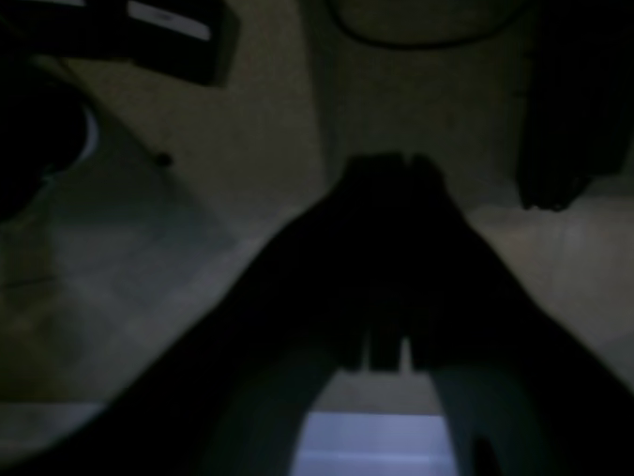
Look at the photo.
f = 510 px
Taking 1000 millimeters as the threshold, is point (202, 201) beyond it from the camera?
no
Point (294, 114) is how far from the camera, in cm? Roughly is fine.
70 centimeters
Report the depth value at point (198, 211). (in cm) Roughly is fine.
85 centimeters
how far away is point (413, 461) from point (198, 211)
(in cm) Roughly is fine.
71 centimeters
